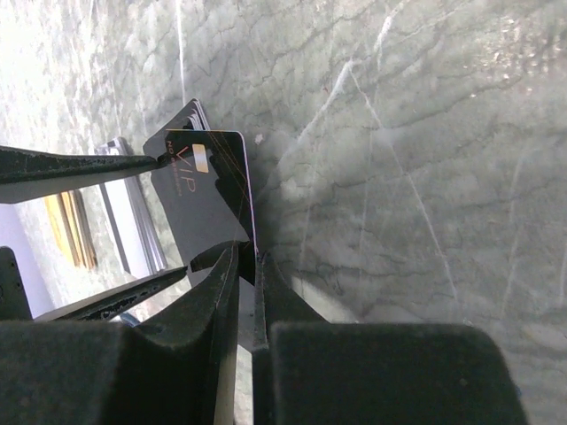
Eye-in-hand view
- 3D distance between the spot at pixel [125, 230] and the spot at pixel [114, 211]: 16 mm.
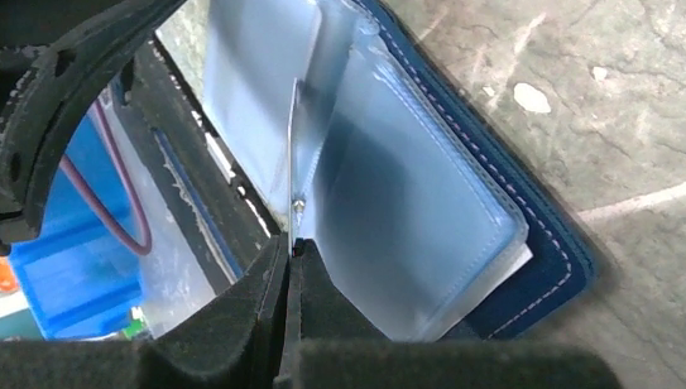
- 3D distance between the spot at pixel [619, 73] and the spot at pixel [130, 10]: 133 mm.
